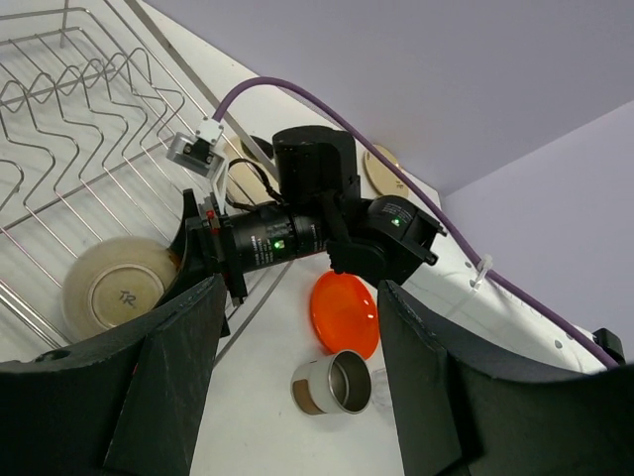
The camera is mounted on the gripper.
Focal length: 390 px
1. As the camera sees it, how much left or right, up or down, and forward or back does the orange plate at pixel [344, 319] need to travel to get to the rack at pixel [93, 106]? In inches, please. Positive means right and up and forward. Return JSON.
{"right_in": -12.8, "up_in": 11.6, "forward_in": -5.8}
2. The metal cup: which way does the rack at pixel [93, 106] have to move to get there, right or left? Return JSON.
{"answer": "right"}
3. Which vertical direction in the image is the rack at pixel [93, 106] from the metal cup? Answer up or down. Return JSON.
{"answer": "up"}
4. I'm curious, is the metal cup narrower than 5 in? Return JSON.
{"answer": true}
